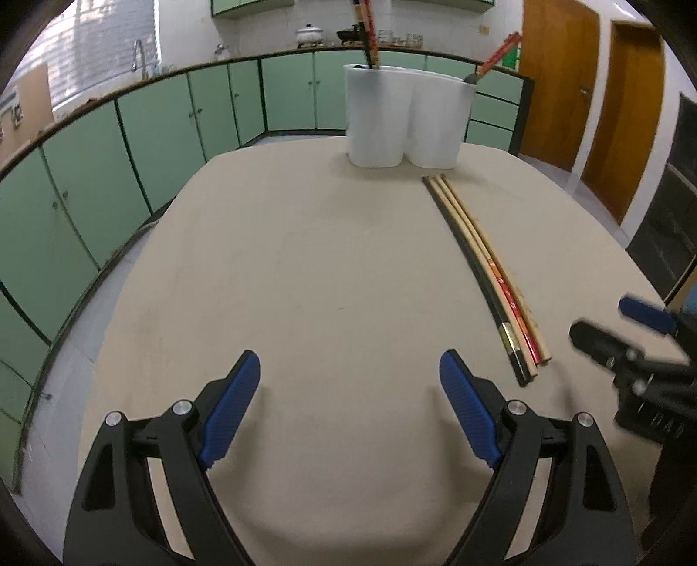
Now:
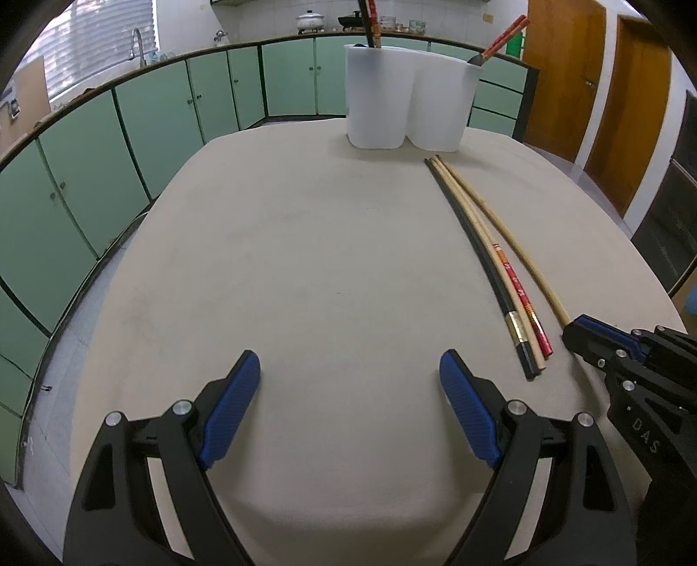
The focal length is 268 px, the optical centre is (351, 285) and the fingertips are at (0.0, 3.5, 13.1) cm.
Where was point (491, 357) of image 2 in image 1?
[485, 365]
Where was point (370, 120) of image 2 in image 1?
[369, 140]
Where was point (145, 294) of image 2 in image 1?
[150, 306]
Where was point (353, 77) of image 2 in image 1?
[353, 98]
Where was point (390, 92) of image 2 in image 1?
[389, 112]
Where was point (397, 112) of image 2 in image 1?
[395, 132]
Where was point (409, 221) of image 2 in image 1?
[409, 237]
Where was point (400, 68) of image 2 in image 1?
[398, 88]
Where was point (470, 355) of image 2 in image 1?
[467, 358]
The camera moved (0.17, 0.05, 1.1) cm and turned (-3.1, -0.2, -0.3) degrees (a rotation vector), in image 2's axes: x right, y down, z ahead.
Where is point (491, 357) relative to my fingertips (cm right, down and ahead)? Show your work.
Match in image 1: (485, 365)
Lens distortion: too large to triangulate
Depth by eye ≈ 12.6 cm
Right of the camera ≈ 7.5 cm
Down from the camera ≈ 3.8 cm
From the fingertips = (right, down, depth) − fingertips = (7.5, 3.8, 12.6) − (0.0, 3.5, 13.1) = (7.5, 0.3, -0.5) cm
If I closed now, would that point be between the fingertips? no
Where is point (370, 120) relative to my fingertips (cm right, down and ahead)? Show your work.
Match in image 1: (369, 140)
Lens distortion: too large to triangulate
Depth by eye ≈ 25.1 cm
Right of the camera ≈ 2.0 cm
Down from the camera ≈ -17.9 cm
From the fingertips = (right, down, depth) − fingertips = (2.0, -17.9, 25.1) − (0.0, 3.5, 13.1) = (2.0, -21.4, 12.0) cm
If I closed now, would that point be between the fingertips? no
